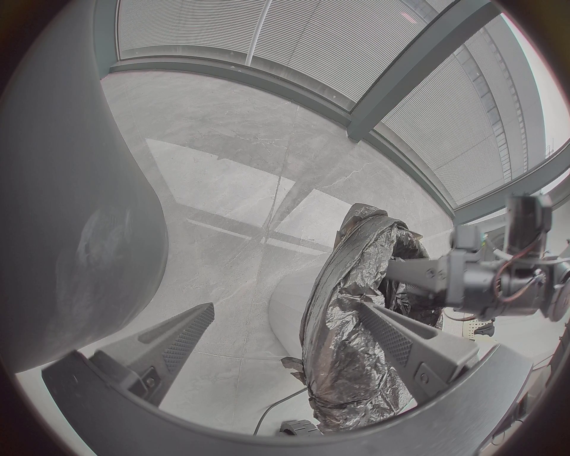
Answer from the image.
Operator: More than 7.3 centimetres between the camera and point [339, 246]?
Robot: yep
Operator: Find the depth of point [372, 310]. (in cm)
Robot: 7.4 centimetres
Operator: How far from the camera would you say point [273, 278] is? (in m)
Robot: 0.328 metres
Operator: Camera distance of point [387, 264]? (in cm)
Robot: 10.6 centimetres
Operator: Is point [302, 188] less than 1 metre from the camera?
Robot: yep
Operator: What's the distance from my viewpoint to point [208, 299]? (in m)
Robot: 0.268 metres
